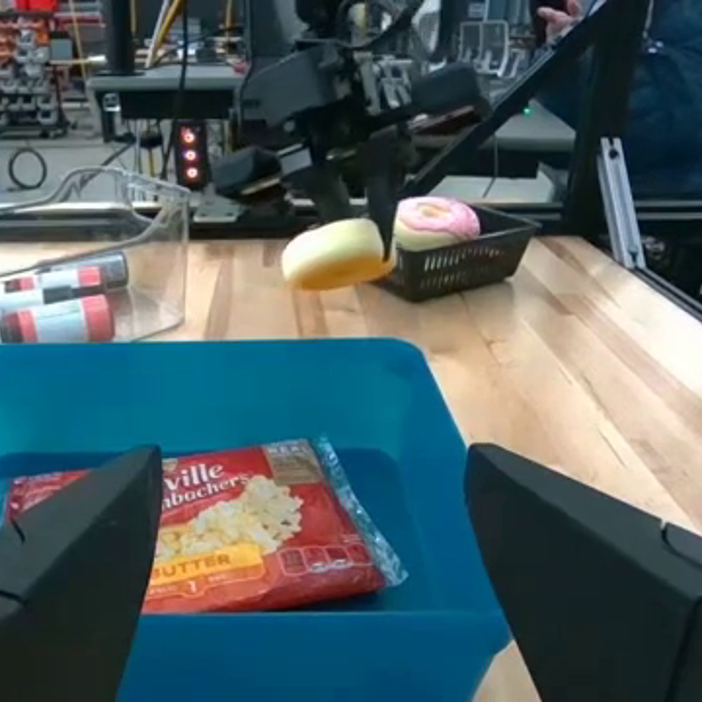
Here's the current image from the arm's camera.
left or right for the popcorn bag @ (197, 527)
left
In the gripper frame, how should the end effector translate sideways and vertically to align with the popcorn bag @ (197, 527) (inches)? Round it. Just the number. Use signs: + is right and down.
(-2, 5)
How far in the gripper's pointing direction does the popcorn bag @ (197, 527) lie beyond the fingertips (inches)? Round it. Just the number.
6
